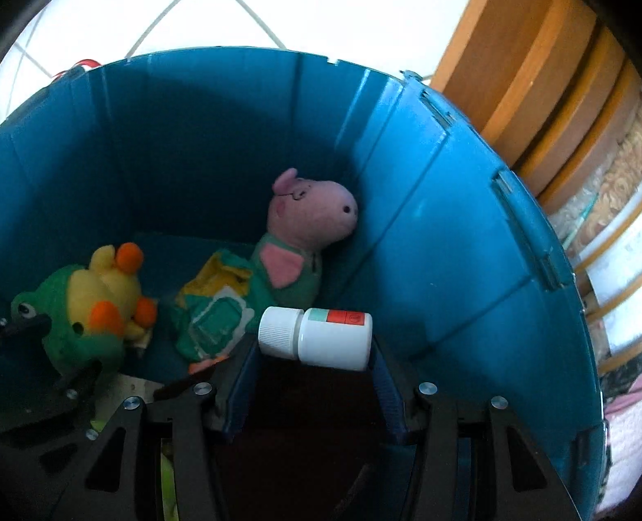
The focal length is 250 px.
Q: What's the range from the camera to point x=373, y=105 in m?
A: 0.220 m from the camera.
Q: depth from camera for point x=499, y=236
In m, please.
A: Approximately 0.085 m.
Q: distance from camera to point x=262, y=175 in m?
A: Roughly 0.292 m from the viewpoint.
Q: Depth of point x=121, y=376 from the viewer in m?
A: About 0.170 m from the camera.
